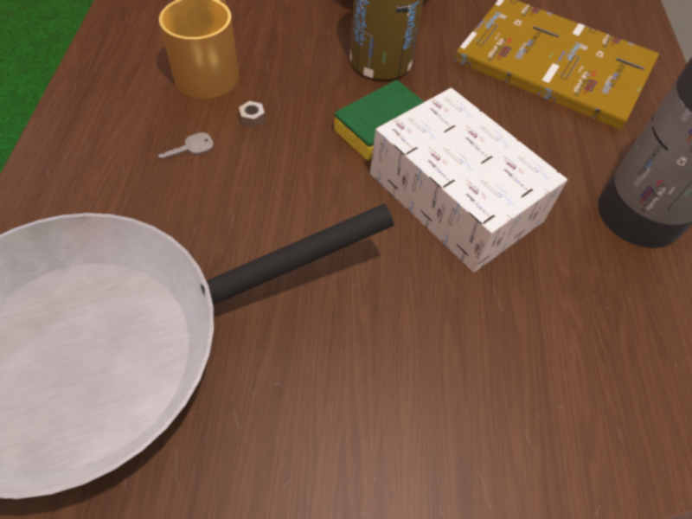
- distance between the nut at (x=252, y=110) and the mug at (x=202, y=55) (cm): 7.7
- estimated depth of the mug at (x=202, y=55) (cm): 61.2
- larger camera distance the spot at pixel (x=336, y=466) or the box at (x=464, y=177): box at (x=464, y=177)
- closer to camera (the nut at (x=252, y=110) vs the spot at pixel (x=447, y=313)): spot at pixel (x=447, y=313)
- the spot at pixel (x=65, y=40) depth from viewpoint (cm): 208.7
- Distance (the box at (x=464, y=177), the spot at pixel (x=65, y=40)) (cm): 207.4
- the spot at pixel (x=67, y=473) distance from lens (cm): 41.3
